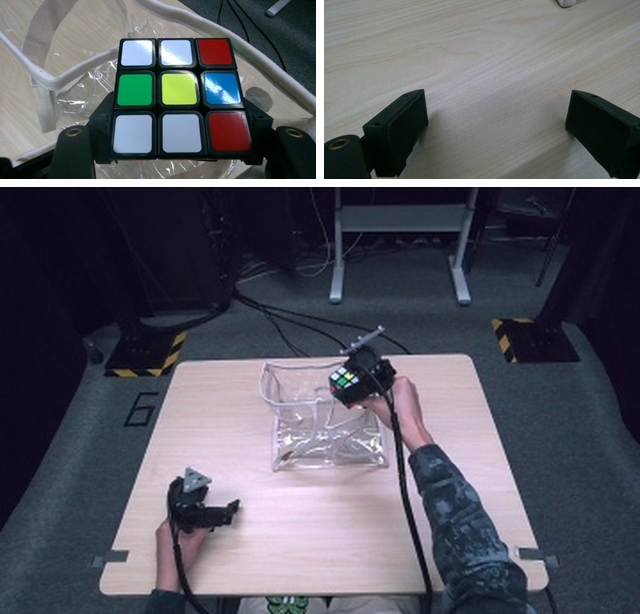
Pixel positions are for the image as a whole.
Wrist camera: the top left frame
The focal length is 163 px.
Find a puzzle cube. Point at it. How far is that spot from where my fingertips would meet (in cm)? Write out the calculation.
Where the fingertips would meet: pixel (170, 98), depth ≈ 11.2 cm
Puzzle cube: pixel (177, 96), depth ≈ 7.5 cm
Forward = object depth - fingertip depth = 7.5 - 11.2 = -3.7 cm
Right of the fingertips ≈ 0.0 cm
Down from the fingertips ≈ -0.3 cm
Total distance = √(forward² + right² + down²) = √((-3.7)² + 0.0² + (-0.3)²) = 3.7 cm
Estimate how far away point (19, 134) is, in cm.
23.5
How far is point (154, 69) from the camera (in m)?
0.08
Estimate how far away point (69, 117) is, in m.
0.25
